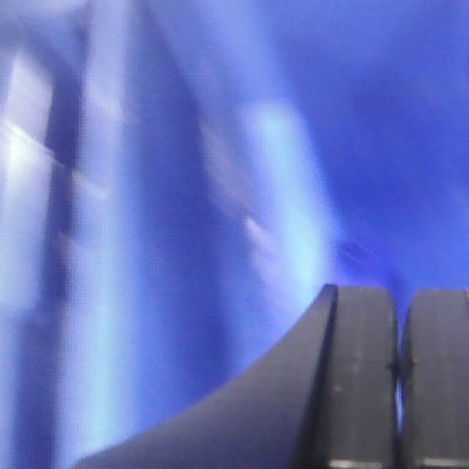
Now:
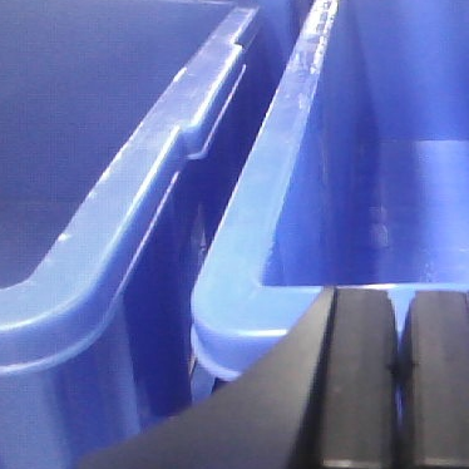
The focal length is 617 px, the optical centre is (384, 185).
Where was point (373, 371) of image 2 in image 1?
on the gripper
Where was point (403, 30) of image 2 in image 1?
[205, 11]
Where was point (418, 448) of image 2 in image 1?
on the gripper
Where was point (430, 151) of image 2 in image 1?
[256, 123]
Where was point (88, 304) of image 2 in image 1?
out of view
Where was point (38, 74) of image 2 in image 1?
out of view
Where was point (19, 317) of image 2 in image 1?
out of view
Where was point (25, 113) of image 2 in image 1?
out of view
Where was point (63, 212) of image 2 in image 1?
out of view
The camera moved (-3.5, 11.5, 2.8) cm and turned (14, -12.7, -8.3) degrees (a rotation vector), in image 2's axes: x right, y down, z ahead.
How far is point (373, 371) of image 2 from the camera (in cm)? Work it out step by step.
Same point in image 1: it moves with the camera, so can't triangulate
Estimated depth ≈ 9.6 cm
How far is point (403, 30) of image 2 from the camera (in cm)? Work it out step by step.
Same point in image 1: (205, 11)
Lens distortion: small
With the camera's turn undone = (205, 11) rotated by (-14, 12.7, 8.3) degrees = (365, 157)
Shift in y = 157 - 30 = 127 px
Pixels from centre = 157 - 185 = -28 px
Depth = (focal length × move down - pixels from centre × move ahead) / shift = (617 × 11.5 - (-28) × 2.8) / 127 = (7095.5 - (-78.4)) / 127 = 7173.9 / 127 = 56.5 cm
